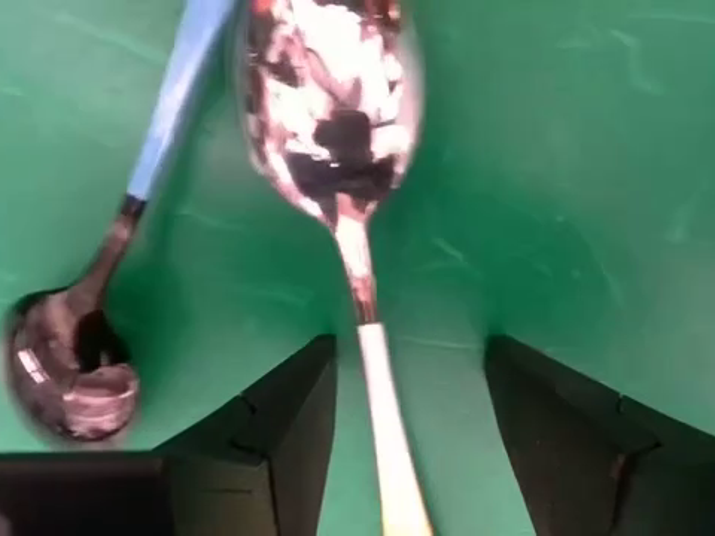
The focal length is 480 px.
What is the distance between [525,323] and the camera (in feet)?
0.34

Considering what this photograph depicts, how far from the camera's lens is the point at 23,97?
3.73 inches

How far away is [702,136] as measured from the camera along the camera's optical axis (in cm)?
8.8

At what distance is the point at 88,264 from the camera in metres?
0.10

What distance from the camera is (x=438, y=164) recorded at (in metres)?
0.09

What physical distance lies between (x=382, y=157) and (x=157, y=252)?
52 mm

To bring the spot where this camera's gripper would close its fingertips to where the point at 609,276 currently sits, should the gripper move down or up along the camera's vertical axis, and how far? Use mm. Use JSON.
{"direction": "up", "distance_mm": 18}

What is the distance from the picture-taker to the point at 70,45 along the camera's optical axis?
0.09 metres

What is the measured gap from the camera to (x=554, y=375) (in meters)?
0.08

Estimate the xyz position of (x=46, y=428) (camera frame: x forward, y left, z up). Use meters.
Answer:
(0.103, 0.066, -0.034)

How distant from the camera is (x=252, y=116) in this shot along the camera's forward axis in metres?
0.09

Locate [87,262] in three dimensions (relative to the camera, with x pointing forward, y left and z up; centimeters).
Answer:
(10.4, 5.8, 0.1)

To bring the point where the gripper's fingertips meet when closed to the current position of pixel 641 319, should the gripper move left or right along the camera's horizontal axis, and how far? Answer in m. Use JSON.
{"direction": "right", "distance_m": 0.047}

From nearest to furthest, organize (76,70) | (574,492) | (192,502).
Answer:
(192,502)
(574,492)
(76,70)

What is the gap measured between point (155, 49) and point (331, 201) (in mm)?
44

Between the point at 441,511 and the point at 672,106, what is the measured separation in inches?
3.99

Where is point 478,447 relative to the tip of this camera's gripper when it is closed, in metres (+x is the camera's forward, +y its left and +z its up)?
(0.002, -0.015, -0.022)

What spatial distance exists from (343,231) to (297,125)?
0.81 inches

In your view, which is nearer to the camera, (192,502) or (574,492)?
(192,502)

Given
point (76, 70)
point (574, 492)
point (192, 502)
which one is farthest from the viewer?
point (76, 70)

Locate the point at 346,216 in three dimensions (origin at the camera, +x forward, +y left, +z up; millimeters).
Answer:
(90, 2, 9)

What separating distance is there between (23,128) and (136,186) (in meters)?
0.03

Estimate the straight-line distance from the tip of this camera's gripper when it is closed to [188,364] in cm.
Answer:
5.1

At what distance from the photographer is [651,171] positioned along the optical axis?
0.09 metres

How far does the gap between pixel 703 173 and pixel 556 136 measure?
0.096 feet
